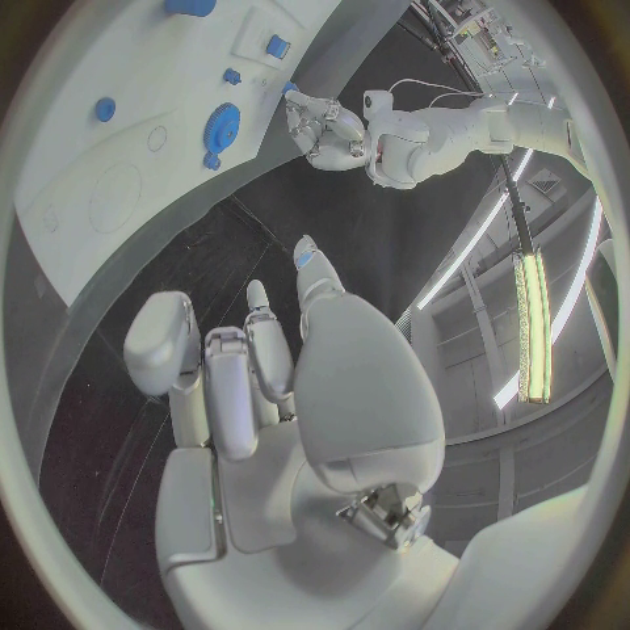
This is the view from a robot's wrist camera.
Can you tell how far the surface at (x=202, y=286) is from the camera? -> 67.8 cm
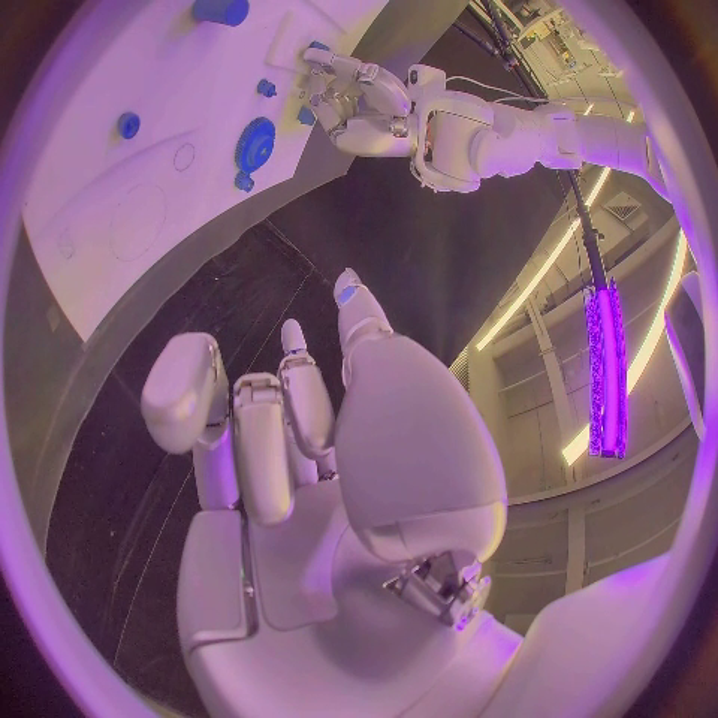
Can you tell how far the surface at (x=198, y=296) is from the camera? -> 59.1 cm
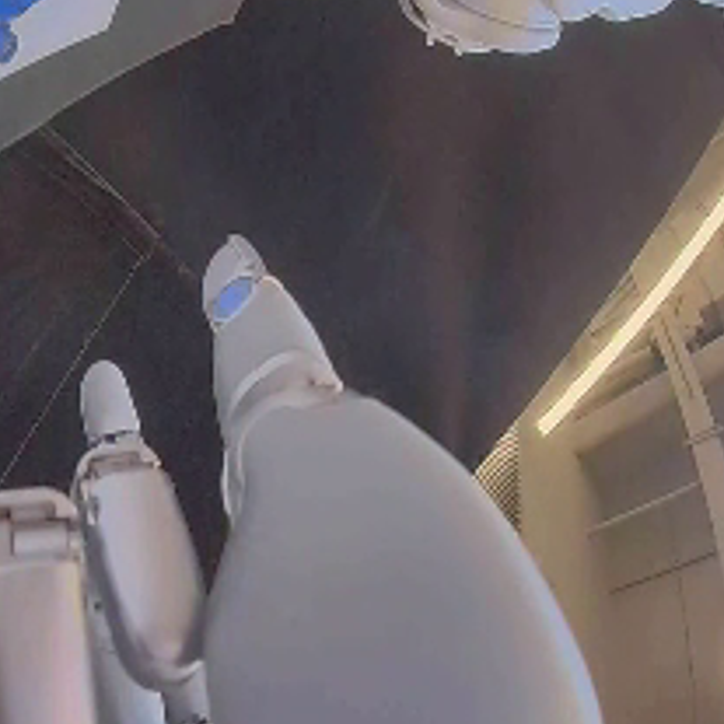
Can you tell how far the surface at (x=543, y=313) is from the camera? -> 126.0 cm
